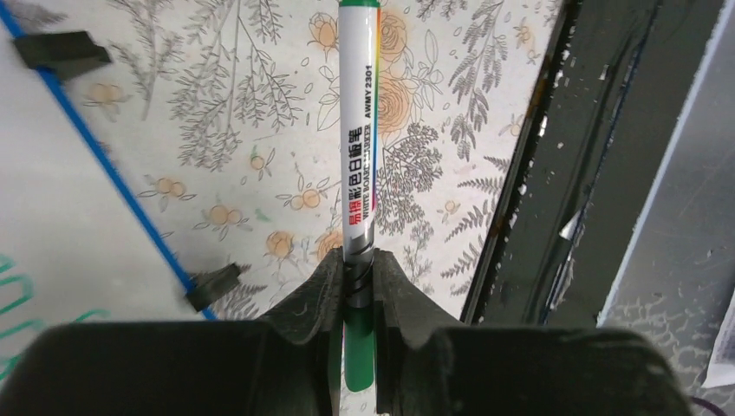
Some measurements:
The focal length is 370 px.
Between pixel x=448, y=108 and pixel x=682, y=380, the one closer to the camera is pixel x=448, y=108.
Between pixel x=370, y=93 and pixel x=86, y=174, the one closer to the camera is pixel x=370, y=93.
The scene depth at pixel x=324, y=108 is 23.9 cm.
The image puts pixel x=333, y=113 at a depth of 24.1 cm.
The scene depth at pixel x=331, y=96 is 23.8 cm.
